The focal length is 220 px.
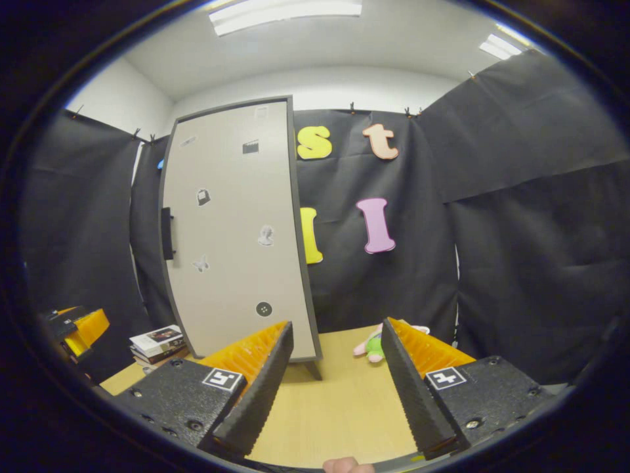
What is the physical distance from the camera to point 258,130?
45.3cm

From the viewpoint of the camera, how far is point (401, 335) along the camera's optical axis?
113 mm

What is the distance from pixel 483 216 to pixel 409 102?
3.424 ft

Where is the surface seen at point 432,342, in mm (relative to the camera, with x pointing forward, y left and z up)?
(92, -65, -69)

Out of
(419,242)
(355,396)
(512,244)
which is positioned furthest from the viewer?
(419,242)

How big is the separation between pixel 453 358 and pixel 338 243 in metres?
0.875

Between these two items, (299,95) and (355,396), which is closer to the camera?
(355,396)

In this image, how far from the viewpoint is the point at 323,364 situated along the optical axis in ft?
1.973

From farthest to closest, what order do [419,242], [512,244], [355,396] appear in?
[419,242] > [512,244] > [355,396]

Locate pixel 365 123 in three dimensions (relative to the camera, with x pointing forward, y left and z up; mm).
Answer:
(1037, -281, 755)

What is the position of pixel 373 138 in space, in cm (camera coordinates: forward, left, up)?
(101.6, -31.0, 62.1)

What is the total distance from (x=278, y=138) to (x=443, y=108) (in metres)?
1.016

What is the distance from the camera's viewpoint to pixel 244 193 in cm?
43.3

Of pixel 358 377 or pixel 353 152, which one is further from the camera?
pixel 353 152

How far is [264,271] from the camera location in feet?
1.396

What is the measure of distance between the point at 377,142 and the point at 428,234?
2.064 ft

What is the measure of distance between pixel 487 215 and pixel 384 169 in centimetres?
58.7

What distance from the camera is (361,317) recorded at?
916 millimetres

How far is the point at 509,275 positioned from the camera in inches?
24.37

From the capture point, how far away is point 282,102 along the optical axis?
47.8 cm

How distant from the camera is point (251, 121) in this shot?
452 millimetres

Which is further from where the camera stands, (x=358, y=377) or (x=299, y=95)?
(x=299, y=95)

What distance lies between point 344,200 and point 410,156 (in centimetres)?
49.3
